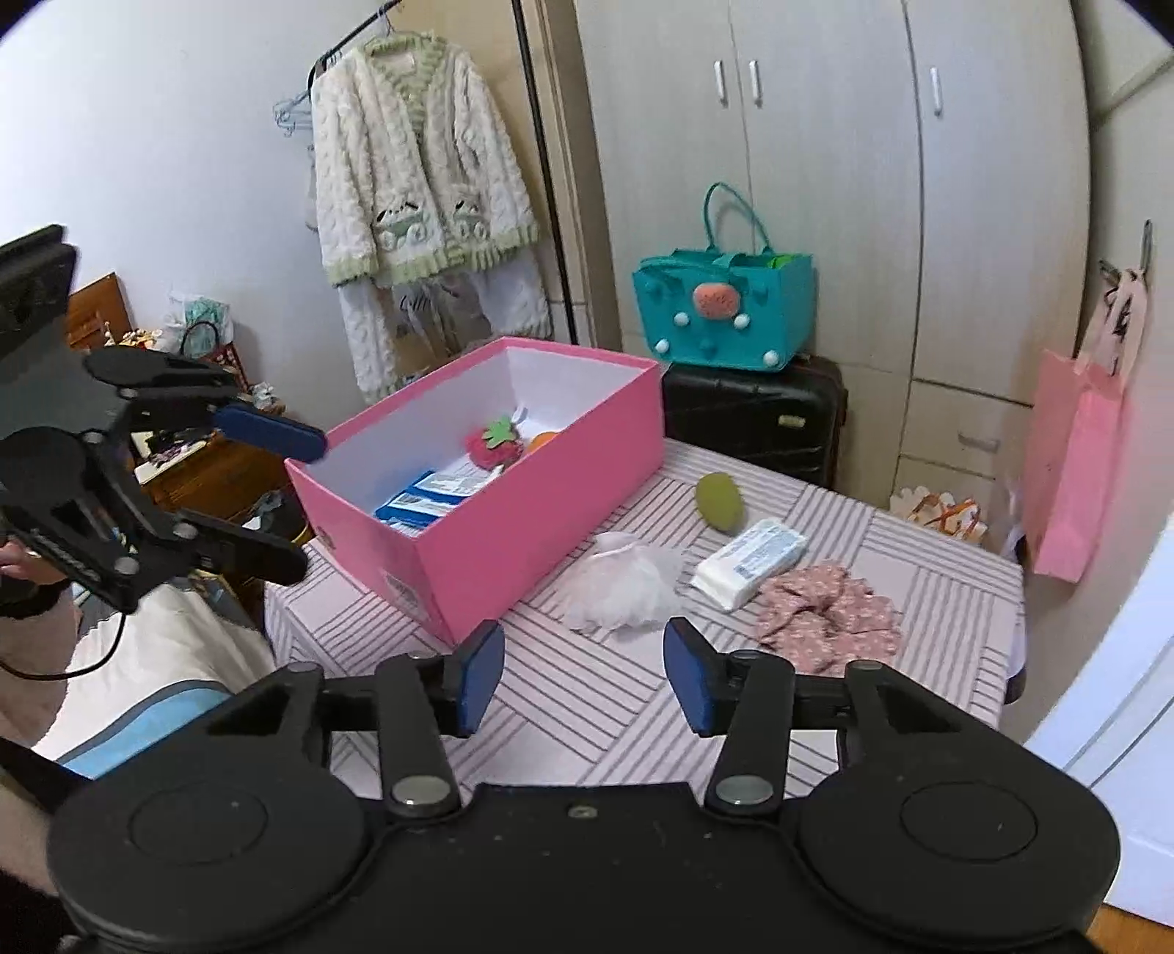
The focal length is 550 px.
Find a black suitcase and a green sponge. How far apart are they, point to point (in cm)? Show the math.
Black suitcase: pixel (755, 417), depth ≈ 98.4 cm
Green sponge: pixel (718, 498), depth ≈ 44.4 cm
Offset in the image plane ≈ 27.0 cm
Depth offset = 98.4 − 44.4 = 54.0 cm
Distance = √(offset in the image plane² + depth offset²) = √(27.0² + 54.0²) = 60.4 cm
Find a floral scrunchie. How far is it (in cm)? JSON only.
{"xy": [829, 616], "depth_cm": 34.1}
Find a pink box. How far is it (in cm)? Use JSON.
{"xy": [542, 514], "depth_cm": 40.8}
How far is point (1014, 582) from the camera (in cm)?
34.7
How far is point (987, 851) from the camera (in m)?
0.04
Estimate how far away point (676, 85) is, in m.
0.86
